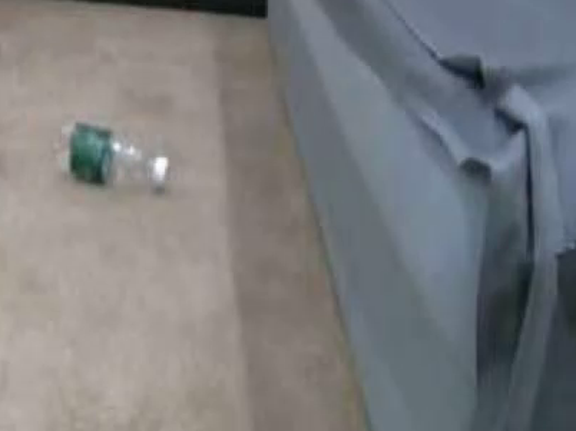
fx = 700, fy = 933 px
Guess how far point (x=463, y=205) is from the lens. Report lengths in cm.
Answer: approximately 44.8 cm
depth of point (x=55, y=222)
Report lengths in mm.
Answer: approximately 940 mm
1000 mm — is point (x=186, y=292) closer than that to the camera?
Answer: yes
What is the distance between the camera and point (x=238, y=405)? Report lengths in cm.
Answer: approximately 71.7 cm
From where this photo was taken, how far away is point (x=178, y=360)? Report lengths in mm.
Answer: approximately 757 mm
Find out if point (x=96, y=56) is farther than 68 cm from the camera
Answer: yes
